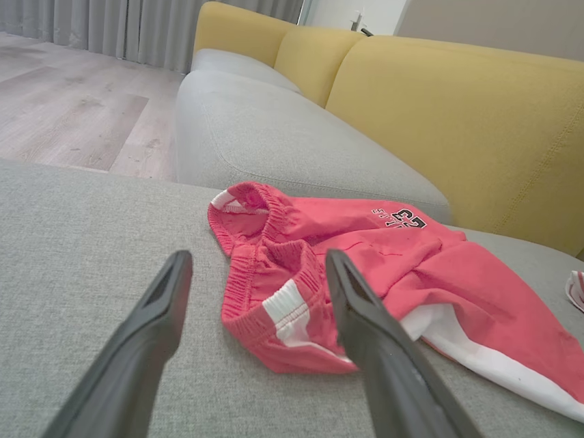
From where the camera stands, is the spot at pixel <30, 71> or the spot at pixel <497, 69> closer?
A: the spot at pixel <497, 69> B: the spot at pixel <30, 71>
A
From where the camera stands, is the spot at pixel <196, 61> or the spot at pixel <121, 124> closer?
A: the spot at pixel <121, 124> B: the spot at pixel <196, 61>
A
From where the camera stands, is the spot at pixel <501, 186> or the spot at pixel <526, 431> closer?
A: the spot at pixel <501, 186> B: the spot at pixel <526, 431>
B
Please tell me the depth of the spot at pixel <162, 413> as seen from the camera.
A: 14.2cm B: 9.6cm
A
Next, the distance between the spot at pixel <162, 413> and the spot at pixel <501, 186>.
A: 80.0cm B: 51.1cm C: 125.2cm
A
